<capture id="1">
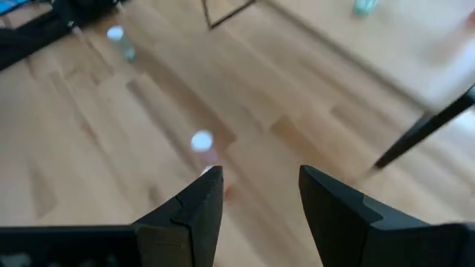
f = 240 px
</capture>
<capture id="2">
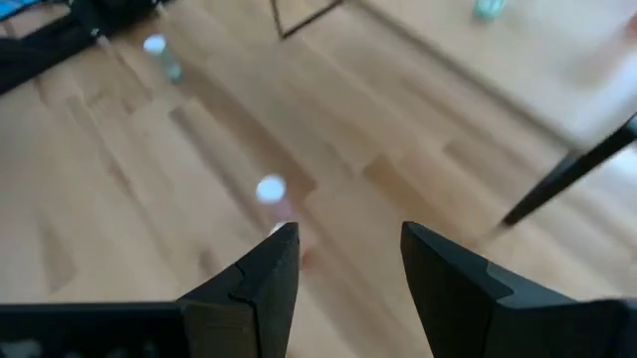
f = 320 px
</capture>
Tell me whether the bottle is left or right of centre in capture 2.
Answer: Left.
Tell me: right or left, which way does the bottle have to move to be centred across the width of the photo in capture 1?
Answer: Right.
